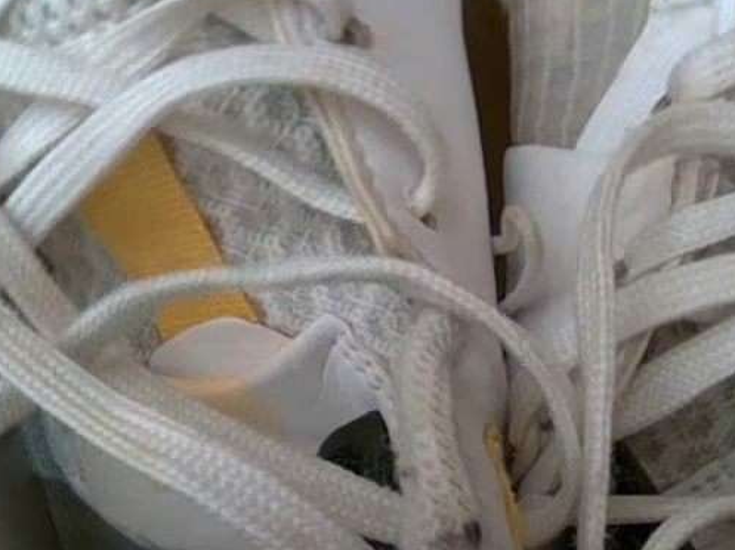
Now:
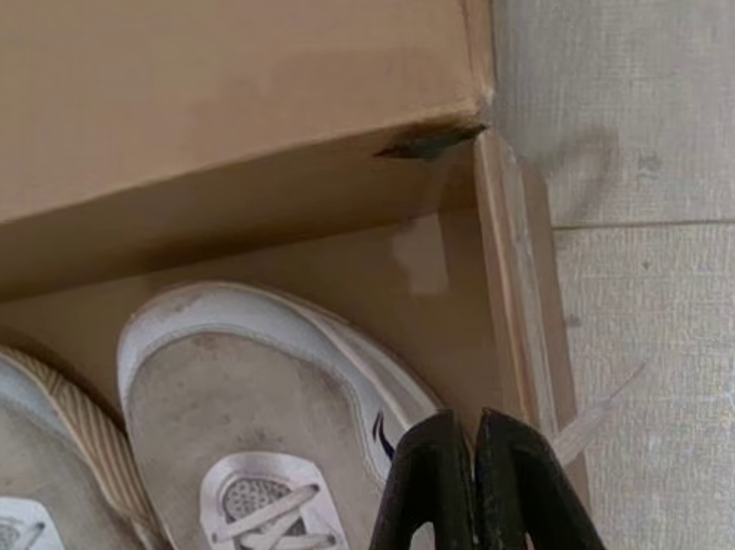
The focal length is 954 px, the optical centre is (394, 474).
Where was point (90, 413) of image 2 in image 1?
out of view
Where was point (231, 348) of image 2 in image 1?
out of view
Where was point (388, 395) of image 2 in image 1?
out of view
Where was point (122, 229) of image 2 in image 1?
out of view
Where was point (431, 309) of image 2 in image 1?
out of view
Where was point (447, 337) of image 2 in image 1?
out of view
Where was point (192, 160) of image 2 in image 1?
out of view
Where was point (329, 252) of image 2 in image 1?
out of view
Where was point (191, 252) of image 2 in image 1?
out of view
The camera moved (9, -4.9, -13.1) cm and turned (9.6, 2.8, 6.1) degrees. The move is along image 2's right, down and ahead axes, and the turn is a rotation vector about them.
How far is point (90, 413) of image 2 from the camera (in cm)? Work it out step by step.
Same point in image 1: out of view, so can't triangulate
Depth ≈ 32.0 cm
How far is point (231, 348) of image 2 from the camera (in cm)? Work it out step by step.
Same point in image 1: out of view, so can't triangulate
Depth ≈ 28.5 cm
